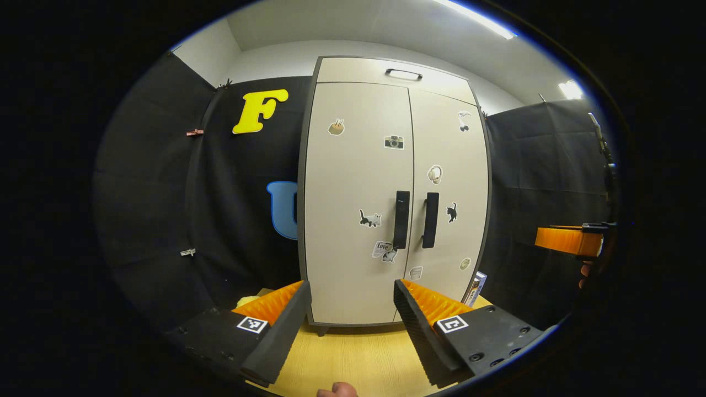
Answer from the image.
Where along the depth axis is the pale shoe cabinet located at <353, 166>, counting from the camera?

0.385 m

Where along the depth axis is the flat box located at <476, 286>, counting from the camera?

0.488 m

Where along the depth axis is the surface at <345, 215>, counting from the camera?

0.391 m

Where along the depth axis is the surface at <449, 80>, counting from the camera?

0.391 m

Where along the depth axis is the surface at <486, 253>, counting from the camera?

0.888 m

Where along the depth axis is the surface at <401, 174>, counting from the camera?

0.392 m

